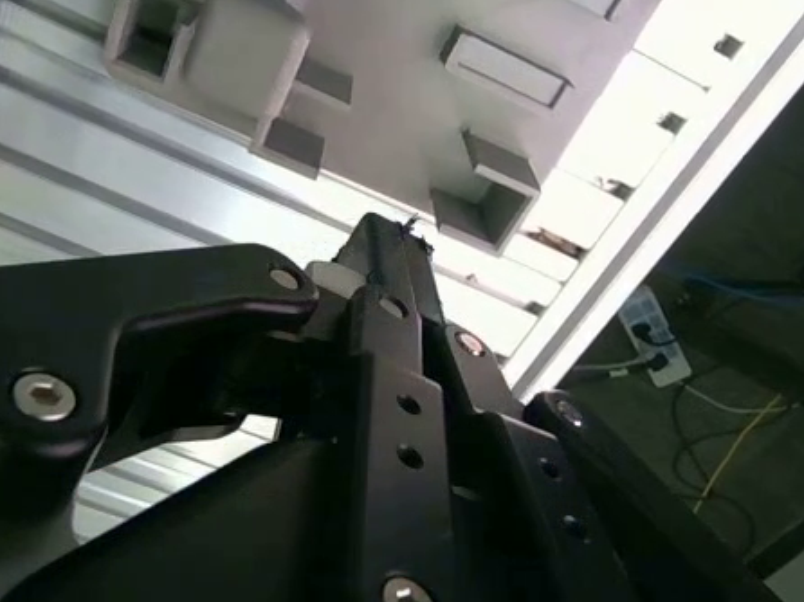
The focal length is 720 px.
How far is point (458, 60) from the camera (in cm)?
31.3
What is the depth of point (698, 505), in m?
1.597
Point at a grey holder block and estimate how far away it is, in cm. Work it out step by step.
Location: (489, 222)
Opposite edges: (461, 238), (510, 150)
Span in pixels = sqrt((510 - 461)^2 + (238 - 150)^2) = 101 px
Physical span: about 4.9 cm
Distance from the camera = focal length * physical span / span in pixels = 720 * 4.9 / 101 = 34.9 cm
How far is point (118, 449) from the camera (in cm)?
9.7
